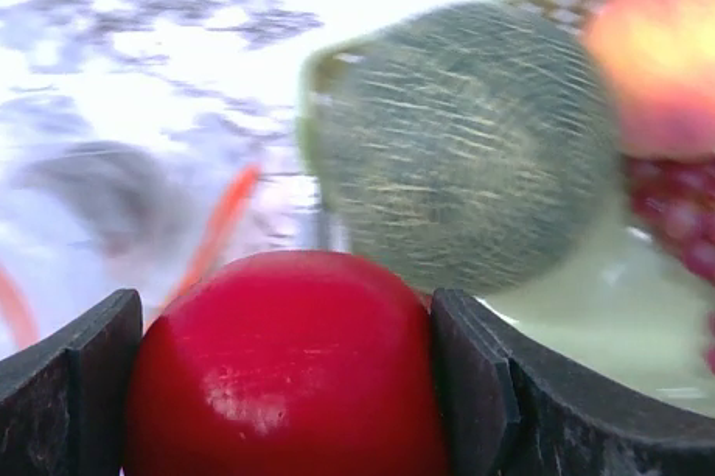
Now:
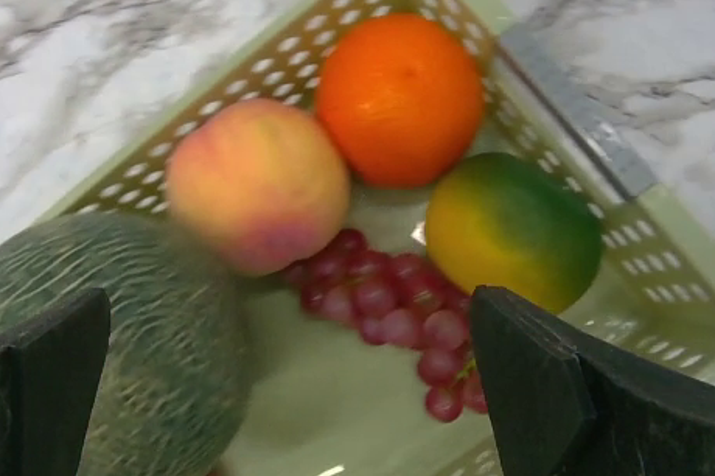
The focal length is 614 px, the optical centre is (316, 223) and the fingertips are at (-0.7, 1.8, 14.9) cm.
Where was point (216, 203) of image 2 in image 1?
[645, 59]
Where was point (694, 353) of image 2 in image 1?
out of view
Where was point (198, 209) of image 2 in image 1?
[623, 56]
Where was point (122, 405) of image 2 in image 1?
[513, 182]
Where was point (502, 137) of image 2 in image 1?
out of view
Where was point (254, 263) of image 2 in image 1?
[638, 136]
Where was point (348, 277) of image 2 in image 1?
[709, 199]
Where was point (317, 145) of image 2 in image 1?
out of view
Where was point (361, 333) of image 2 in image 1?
[686, 256]
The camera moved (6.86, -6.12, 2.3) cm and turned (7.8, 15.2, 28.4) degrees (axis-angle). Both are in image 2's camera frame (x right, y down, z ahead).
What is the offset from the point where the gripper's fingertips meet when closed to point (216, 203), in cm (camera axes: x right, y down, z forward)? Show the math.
Match in image 1: (645, 59)
Lens distortion: small
With the camera's turn undone = (645, 59) rotated by (-7.8, -15.2, -28.4) degrees = (374, 69)
Shift in x = 374 − 216 = 158 px
Pixels from centre = 374 − 316 = 58 px
Depth = (focal length × move right − pixels from centre × move ahead) ÷ shift = (614 × 6.86 − 58 × 2.3) ÷ 158 = (4212.04 − 133.4) ÷ 158 = 4078.64 ÷ 158 = 25.8 cm
Right of the camera = (x − centre x) × depth ÷ focal length = (216 − 316) × 25.8 ÷ 614 = -4.2 cm
Down from the camera = (y − centre y) × depth ÷ focal length = (203 − 223) × 25.8 ÷ 614 = -0.8 cm
Offset = (right, down, depth) − fingertips = (-4.2, -0.8, 25.8) − (-0.7, 1.8, 14.9) = (-3.5, -2.6, 10.9) cm
Would the fingertips close on that exact spot? no
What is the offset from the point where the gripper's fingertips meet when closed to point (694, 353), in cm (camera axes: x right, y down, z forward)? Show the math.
Match in image 1: out of view, so can't triangulate
Depth ≈ 22.5 cm
Right of the camera ≈ 14.0 cm
Down from the camera ≈ 4.8 cm
Offset = (right, down, depth) − fingertips = (14.0, 4.8, 22.5) − (-0.7, 1.8, 14.9) = (14.7, 3.0, 7.6) cm
Would the fingertips close on that exact spot? no
